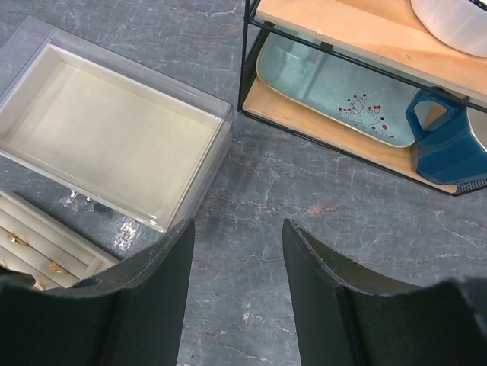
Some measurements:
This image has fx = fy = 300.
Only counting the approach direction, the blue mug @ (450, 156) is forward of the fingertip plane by 129 mm.
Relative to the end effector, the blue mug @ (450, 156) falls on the right.
